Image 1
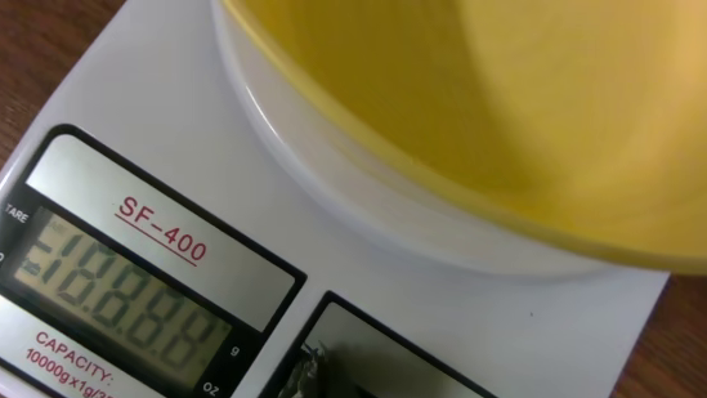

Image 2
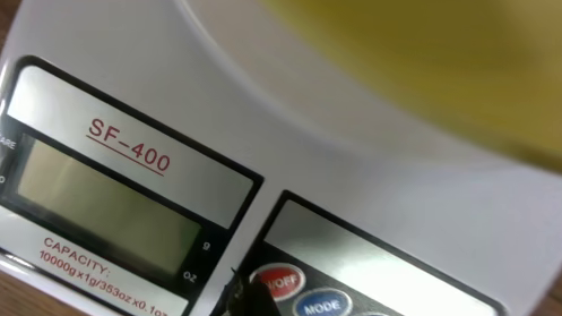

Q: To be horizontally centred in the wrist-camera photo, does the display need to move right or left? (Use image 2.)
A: right
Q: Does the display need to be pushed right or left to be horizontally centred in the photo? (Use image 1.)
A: right
